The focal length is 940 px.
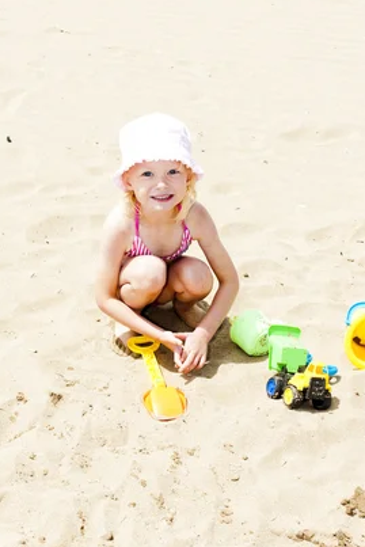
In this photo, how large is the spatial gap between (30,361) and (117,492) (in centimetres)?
79

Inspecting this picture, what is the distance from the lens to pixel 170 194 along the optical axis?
3487 mm

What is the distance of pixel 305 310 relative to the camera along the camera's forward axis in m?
3.93

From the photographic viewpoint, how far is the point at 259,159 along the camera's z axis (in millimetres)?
5274

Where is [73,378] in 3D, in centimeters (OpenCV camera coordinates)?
(-40, 38, 347)

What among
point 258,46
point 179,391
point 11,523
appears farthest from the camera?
point 258,46

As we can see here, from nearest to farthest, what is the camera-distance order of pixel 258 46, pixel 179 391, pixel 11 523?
pixel 11 523
pixel 179 391
pixel 258 46

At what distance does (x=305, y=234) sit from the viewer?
452 centimetres

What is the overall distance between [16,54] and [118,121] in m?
1.33

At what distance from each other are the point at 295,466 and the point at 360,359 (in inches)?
26.7

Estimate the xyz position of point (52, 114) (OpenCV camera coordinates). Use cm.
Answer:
(-79, -97, 572)

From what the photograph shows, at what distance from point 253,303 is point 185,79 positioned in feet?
8.95

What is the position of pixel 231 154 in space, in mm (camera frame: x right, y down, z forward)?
(276, -674, 5315)

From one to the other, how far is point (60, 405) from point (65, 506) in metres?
0.51

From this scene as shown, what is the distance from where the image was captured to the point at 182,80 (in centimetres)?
628

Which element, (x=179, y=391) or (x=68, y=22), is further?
(x=68, y=22)

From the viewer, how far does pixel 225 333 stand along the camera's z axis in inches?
151

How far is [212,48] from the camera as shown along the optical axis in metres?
6.83

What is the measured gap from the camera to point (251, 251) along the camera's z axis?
4.35m

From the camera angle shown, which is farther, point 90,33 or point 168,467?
point 90,33

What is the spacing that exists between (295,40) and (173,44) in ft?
3.03

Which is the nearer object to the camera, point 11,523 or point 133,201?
point 11,523

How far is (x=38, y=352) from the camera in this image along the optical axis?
11.8 feet
